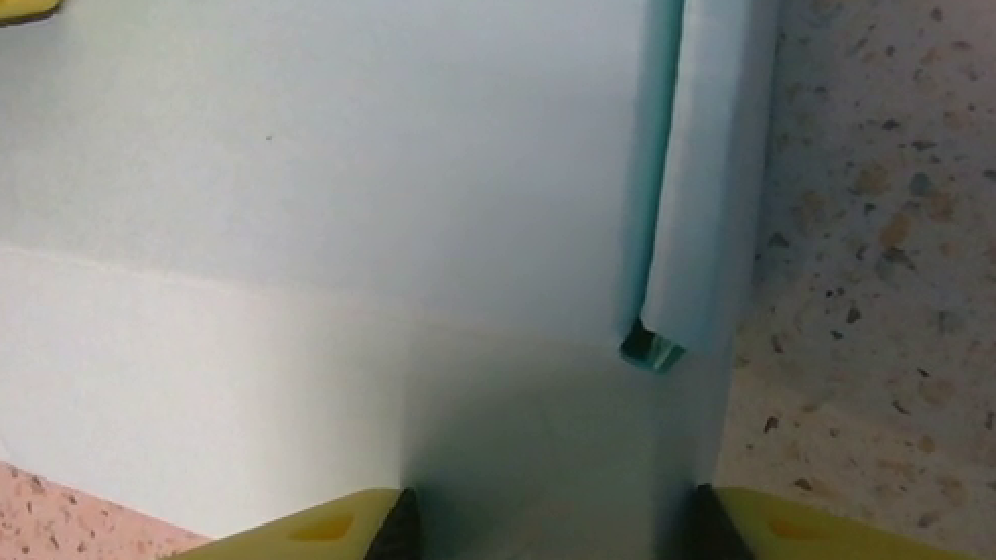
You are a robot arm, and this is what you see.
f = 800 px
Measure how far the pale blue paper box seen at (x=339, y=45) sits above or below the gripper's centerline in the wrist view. 5.2 centimetres up
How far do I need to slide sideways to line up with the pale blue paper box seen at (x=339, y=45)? 2.4 centimetres left
